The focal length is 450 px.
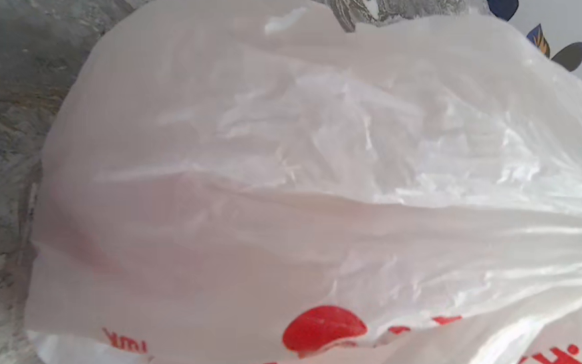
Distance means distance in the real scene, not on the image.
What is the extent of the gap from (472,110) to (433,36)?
2.4 centimetres

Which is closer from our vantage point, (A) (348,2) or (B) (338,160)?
(B) (338,160)

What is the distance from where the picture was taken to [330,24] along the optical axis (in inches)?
5.14

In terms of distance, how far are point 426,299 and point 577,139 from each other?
0.167ft

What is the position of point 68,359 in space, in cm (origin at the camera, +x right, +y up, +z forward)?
(-7.5, -5.9, 17.2)

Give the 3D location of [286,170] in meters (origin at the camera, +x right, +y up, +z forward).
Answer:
(0.000, 0.002, 0.110)

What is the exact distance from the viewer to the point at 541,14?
0.610m

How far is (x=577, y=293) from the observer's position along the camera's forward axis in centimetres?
9.2

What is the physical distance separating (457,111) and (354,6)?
0.967 ft

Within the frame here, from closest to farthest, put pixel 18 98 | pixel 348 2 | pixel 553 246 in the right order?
pixel 553 246
pixel 18 98
pixel 348 2

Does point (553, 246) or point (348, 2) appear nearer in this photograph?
point (553, 246)

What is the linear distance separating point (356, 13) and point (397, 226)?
30.5 centimetres

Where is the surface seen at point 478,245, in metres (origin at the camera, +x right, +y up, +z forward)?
(0.043, -0.014, 0.096)

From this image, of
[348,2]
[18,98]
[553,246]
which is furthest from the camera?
[348,2]

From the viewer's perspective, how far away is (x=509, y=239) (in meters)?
0.095

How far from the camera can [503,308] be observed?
0.095 metres

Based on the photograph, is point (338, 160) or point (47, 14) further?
point (47, 14)

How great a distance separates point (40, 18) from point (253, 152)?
0.484 ft

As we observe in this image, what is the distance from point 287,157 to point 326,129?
11 mm

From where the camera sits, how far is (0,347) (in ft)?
0.583

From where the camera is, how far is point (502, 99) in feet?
0.333

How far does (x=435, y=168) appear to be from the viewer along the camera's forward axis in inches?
3.92

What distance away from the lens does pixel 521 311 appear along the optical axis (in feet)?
0.305
